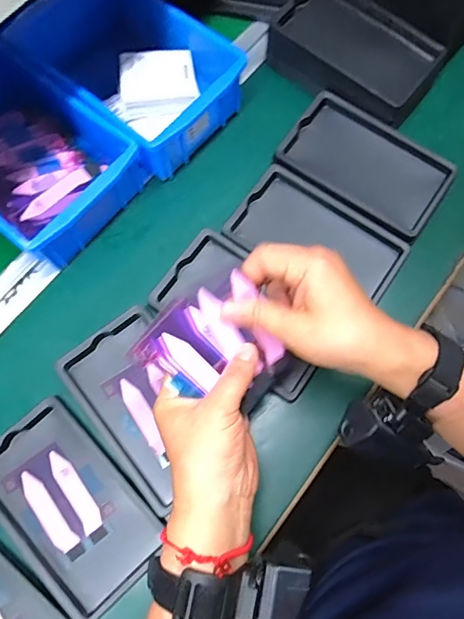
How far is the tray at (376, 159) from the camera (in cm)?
45.2
